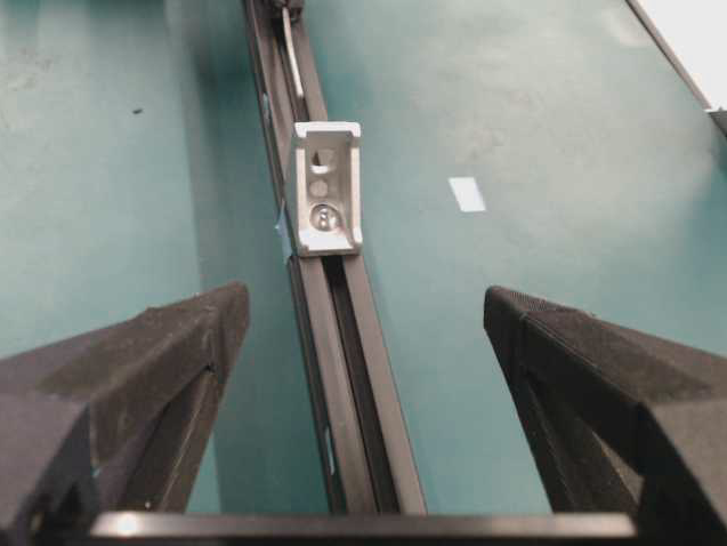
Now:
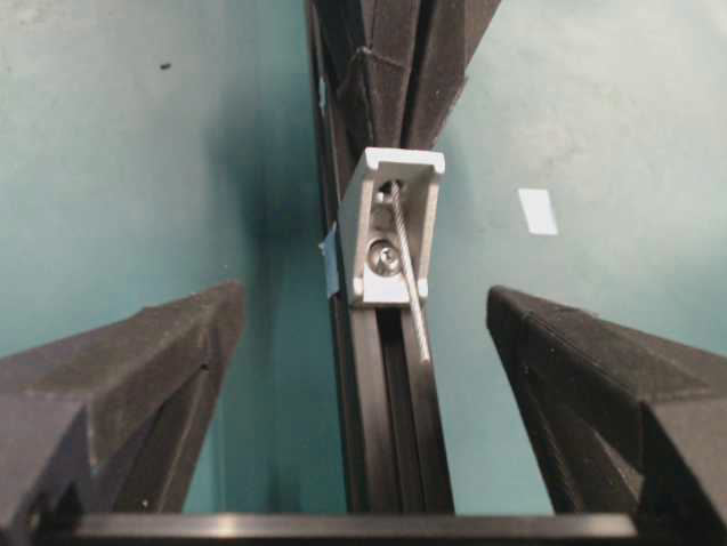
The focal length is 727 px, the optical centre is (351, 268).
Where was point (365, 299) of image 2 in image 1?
[311, 248]
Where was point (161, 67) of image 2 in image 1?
[134, 112]
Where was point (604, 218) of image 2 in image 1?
[526, 194]
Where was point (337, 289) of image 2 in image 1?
[290, 253]
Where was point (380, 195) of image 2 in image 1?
[315, 168]
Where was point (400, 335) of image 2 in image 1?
[344, 281]
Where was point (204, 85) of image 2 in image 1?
[171, 122]
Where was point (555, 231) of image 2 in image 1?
[483, 209]
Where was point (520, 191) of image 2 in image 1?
[450, 179]
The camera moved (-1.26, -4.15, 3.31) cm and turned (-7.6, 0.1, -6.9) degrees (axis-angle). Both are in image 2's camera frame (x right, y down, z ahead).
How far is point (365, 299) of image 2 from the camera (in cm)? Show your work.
Same point in image 1: (311, 248)
Lens distortion: small
Without the rotation = (311, 248) rotated by (7.6, -0.1, 6.9) degrees = (318, 146)
Shift in y = 146 - 299 = -153 px
Pixels from centre = 146 - 268 = -122 px
Depth = (focal length × move down - pixels from centre × move ahead) / shift = (727 × (-4.15) - (-122) × 3.31) / (-153) = (-3017.05 - (-403.82)) / (-153) = -2613.23 / (-153) = 17.1 cm
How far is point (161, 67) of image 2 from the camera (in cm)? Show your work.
Same point in image 1: (134, 112)
Lens distortion: small
Without the rotation = (134, 112) rotated by (7.6, -0.1, 6.9) degrees = (151, -19)
Shift in y = -19 - 67 = -86 px
Pixels from centre = -19 - 268 = -287 px
Depth = (focal length × move down - pixels from centre × move ahead) / shift = (727 × (-4.15) - (-287) × 3.31) / (-86) = (-3017.05 - (-949.97)) / (-86) = -2067.08 / (-86) = 24.0 cm
